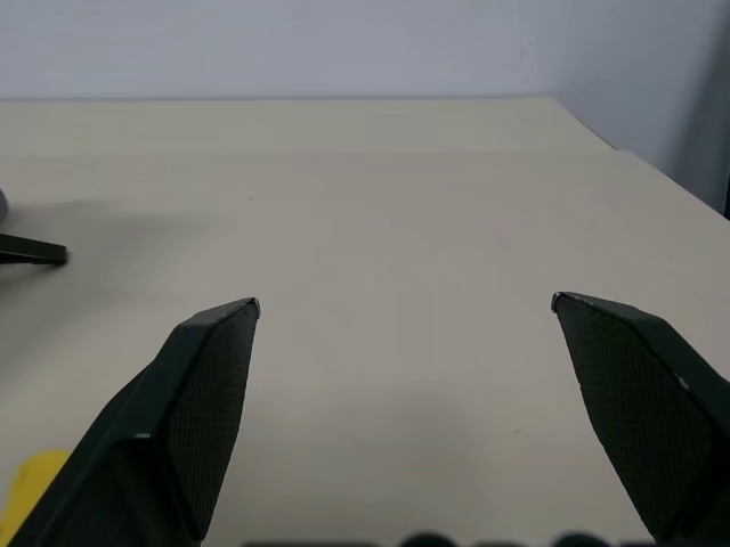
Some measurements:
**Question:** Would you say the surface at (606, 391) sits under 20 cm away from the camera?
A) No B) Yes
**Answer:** B

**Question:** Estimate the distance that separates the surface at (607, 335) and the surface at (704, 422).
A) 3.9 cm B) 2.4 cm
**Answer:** B

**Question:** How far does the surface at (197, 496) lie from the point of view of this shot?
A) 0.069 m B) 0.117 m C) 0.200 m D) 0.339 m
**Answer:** A

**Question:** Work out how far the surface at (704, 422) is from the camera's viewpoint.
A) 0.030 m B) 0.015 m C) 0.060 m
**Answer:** C

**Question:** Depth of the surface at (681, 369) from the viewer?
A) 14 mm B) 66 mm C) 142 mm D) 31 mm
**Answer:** B

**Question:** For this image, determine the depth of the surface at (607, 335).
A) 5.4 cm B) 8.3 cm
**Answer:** B

